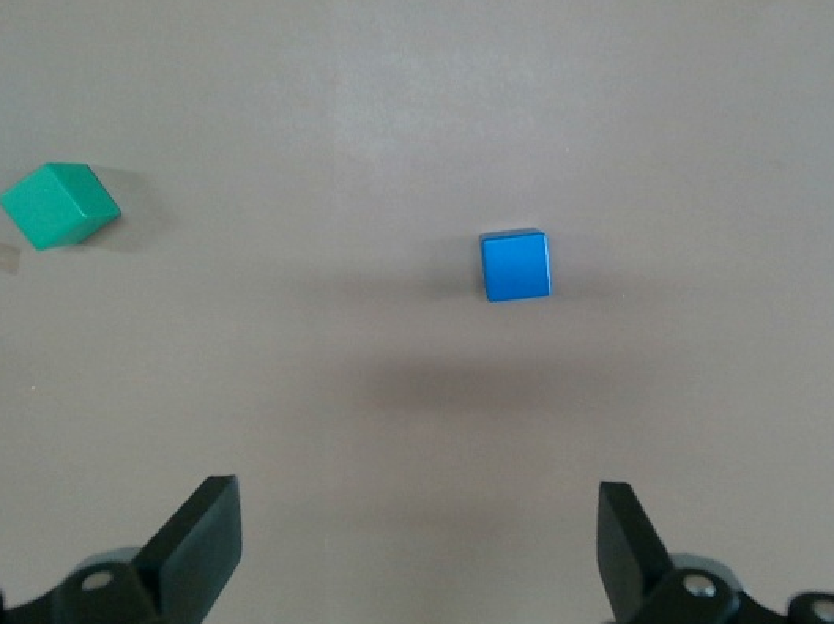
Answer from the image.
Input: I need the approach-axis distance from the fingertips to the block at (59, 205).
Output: 30.2 centimeters
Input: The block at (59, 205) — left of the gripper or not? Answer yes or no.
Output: Yes
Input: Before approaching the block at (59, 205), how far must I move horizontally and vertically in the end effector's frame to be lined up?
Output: 29.0 centimeters to the left, then 7.5 centimeters up
